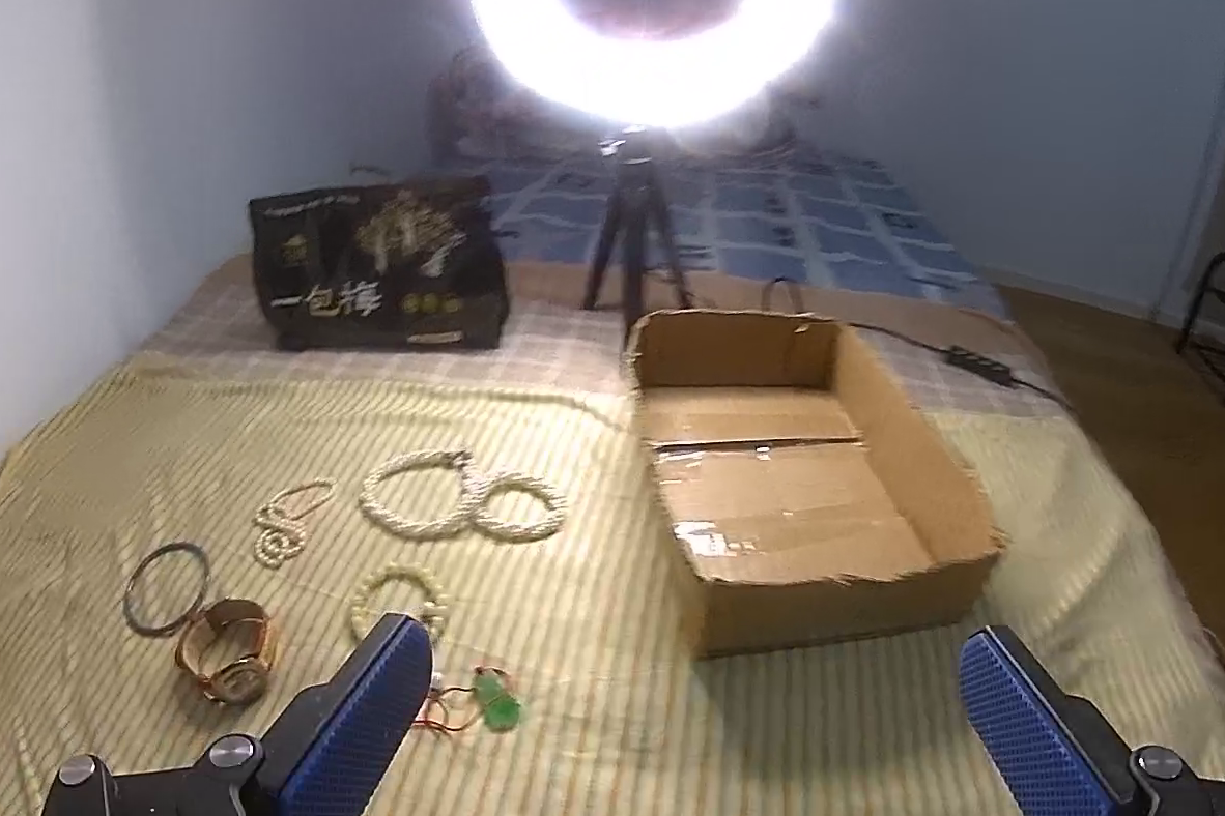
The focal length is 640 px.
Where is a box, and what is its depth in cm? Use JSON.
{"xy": [820, 511], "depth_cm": 39.7}
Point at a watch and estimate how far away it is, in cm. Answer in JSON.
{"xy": [238, 683], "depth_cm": 24.2}
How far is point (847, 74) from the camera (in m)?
1.490
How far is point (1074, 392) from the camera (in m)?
1.321
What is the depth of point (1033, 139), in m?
1.535
